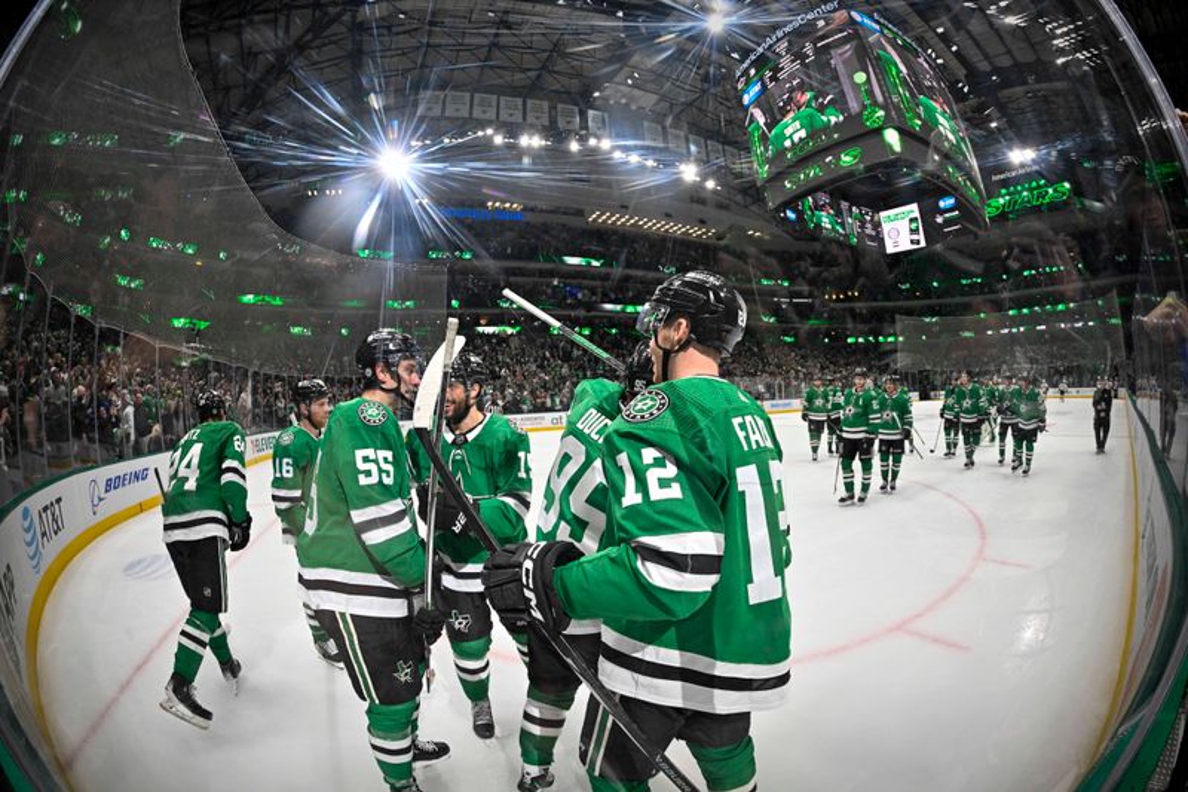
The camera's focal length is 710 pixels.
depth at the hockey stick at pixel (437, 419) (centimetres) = 262
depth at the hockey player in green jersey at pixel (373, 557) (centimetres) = 298
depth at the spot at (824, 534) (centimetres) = 354
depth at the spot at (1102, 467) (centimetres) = 259
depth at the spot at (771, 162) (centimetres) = 266
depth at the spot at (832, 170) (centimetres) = 257
